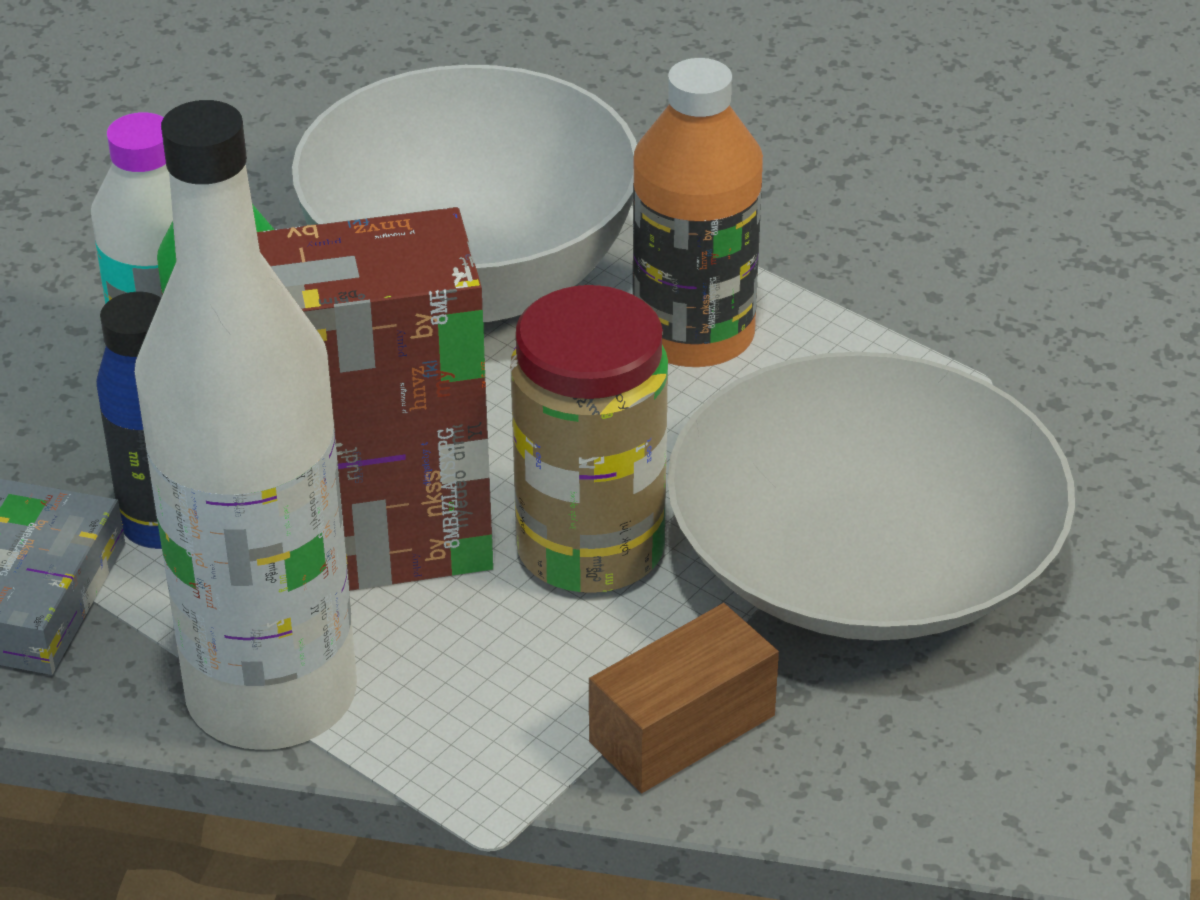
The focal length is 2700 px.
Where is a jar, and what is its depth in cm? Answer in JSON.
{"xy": [589, 438], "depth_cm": 116.5}
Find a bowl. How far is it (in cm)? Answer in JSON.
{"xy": [870, 494], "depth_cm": 127.9}
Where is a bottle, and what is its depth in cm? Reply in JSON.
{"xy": [698, 219], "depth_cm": 129.4}
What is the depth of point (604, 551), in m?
1.21
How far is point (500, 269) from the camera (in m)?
1.30
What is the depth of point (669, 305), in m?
1.33
